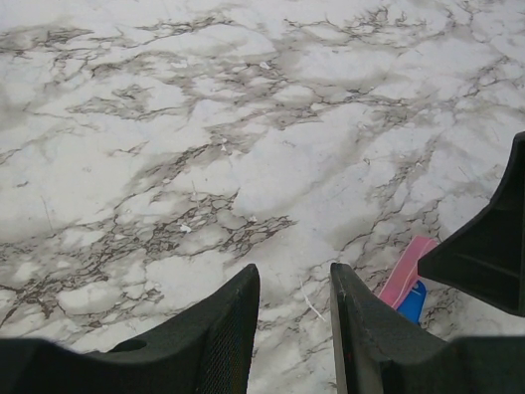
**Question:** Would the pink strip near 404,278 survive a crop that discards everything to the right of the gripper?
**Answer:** no

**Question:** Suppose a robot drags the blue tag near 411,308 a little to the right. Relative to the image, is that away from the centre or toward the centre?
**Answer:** away from the centre

